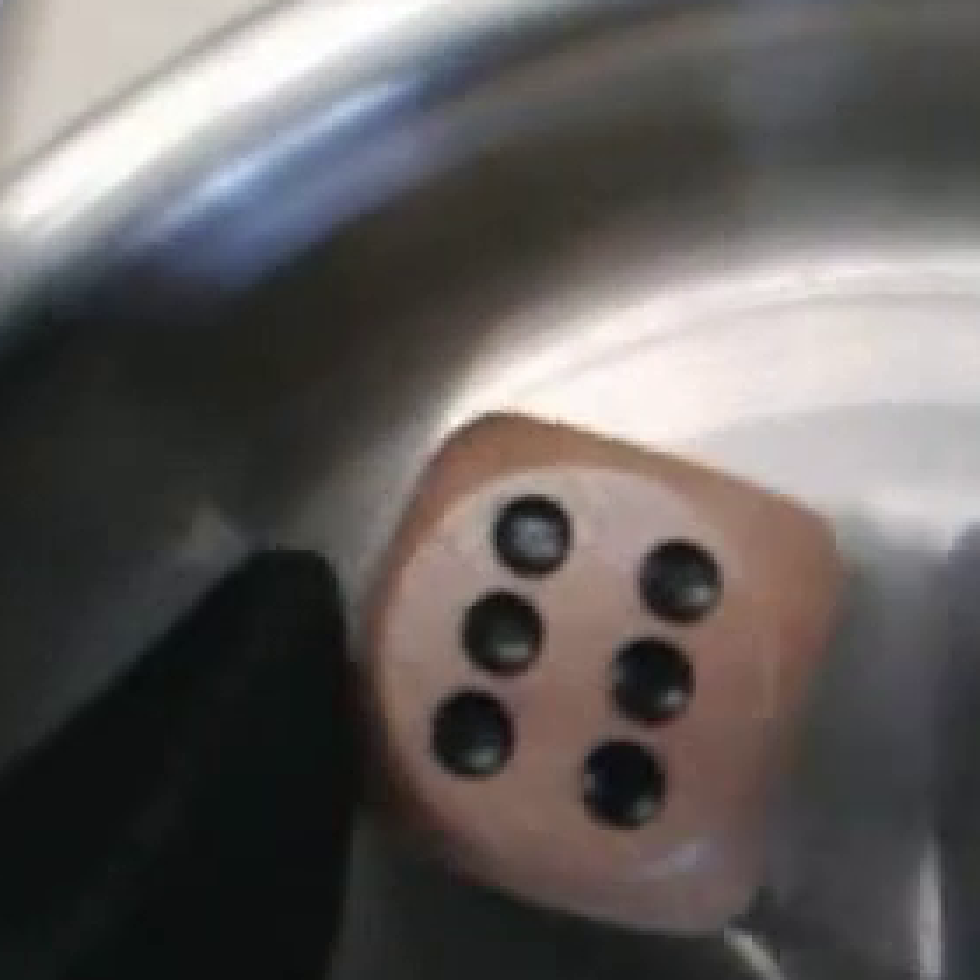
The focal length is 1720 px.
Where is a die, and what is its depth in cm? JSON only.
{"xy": [596, 673], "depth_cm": 11.1}
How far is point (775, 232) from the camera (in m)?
0.133
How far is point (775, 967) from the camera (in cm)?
13.0
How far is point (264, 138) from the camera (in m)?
0.112
